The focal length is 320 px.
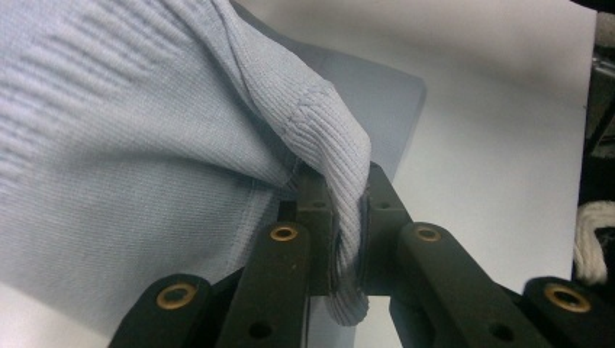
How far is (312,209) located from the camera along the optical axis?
81mm

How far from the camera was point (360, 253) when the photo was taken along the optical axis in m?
0.087

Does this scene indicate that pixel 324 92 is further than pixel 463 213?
No

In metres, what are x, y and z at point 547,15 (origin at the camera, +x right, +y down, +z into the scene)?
(0.159, -0.105, 0.207)

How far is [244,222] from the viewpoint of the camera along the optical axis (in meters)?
0.137

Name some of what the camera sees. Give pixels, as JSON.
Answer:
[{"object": "garment", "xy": [147, 145]}]

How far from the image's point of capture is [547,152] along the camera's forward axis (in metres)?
0.174

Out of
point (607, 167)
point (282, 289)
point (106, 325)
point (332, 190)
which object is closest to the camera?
point (282, 289)

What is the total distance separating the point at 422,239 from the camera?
0.071 m

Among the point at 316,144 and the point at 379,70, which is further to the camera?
the point at 379,70

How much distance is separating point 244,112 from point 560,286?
0.101m

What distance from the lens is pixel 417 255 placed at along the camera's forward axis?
0.065m

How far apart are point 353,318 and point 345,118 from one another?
0.059m

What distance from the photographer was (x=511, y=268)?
0.153 m

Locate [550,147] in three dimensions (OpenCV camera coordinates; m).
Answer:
(0.137, -0.015, 0.176)

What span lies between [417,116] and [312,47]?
74 millimetres

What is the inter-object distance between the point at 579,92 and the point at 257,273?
0.743ft

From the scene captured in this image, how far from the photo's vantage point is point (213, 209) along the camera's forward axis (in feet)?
0.426
